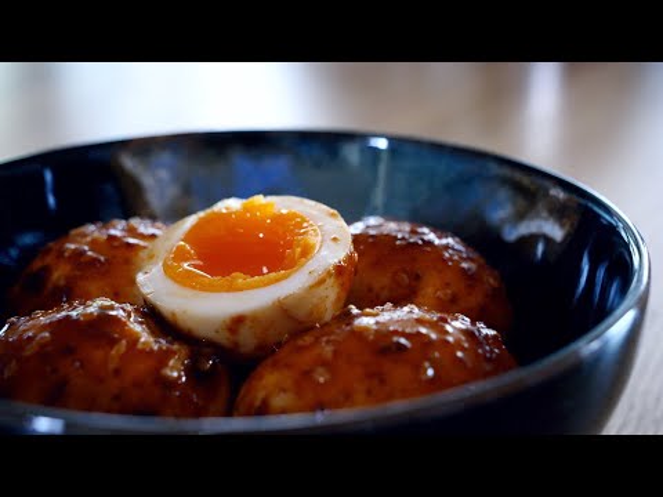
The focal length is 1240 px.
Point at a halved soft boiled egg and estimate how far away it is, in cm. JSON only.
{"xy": [250, 271], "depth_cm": 28.3}
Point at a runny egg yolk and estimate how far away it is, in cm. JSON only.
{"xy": [242, 247], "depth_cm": 29.0}
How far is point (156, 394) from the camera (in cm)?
24.5
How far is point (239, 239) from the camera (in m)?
0.292
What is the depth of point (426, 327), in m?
0.248
